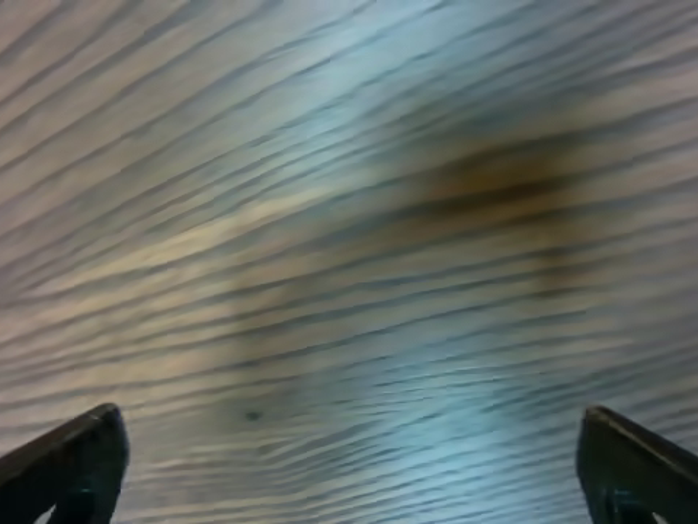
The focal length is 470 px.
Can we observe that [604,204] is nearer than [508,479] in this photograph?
Yes

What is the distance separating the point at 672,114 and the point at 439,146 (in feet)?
0.170

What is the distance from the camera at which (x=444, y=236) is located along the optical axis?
12.2cm

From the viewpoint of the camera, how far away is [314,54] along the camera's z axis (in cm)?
11.5

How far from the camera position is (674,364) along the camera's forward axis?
12.1 centimetres

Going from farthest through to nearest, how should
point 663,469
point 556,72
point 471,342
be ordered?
1. point 471,342
2. point 556,72
3. point 663,469

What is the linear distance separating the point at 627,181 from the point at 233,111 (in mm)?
99

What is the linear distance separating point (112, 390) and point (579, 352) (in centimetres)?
14.5

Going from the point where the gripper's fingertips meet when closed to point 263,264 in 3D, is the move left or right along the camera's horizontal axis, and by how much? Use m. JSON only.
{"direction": "left", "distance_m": 0.024}

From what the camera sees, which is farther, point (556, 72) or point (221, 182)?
point (221, 182)

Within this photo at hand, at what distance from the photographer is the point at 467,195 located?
118mm

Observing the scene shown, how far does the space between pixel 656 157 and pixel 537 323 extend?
0.049 m

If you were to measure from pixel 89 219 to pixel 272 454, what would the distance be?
0.093 meters

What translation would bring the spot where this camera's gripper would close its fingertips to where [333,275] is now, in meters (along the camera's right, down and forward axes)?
(-0.004, -0.031, 0.036)

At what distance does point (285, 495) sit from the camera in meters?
0.156

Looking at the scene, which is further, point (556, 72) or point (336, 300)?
point (336, 300)

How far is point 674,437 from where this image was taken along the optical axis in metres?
0.126

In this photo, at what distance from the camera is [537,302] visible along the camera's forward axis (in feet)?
0.403

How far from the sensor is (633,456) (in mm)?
77

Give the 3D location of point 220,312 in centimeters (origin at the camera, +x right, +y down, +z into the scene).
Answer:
(-3.8, 1.5, 14.1)

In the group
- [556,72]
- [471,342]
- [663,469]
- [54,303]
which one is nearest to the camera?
[663,469]

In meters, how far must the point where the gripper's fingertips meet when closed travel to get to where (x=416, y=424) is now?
0.051

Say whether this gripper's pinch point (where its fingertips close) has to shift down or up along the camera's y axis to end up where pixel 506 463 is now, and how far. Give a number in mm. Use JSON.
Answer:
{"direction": "down", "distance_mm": 25}

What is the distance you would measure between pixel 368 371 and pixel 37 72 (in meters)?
0.126

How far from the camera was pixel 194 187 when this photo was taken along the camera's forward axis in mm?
131

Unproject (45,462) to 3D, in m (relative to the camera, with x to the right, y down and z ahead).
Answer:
(-0.046, 0.030, 0.071)

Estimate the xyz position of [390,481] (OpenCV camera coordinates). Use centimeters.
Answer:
(1.3, 6.8, 14.7)
